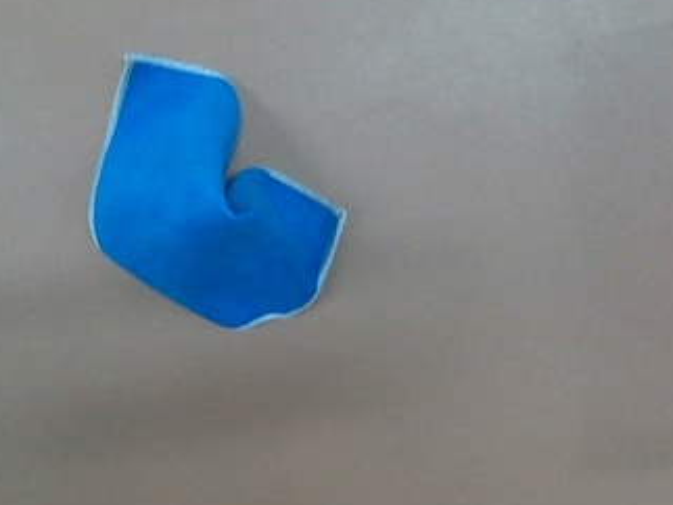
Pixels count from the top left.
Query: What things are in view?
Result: A blue cloth on a plain greyish-brown surface.
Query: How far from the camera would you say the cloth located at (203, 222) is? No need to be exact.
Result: roughly 54 cm
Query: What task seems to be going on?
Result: It may be a cloth-handling task, such as unfolding or flattening, though no action is visible.
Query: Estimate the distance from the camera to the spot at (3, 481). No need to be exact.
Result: roughly 66 cm
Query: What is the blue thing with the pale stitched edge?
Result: It looks like a small, crumpled cloth.
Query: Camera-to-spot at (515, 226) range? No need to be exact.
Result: roughly 60 cm
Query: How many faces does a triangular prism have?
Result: A triangular prism has five faces.
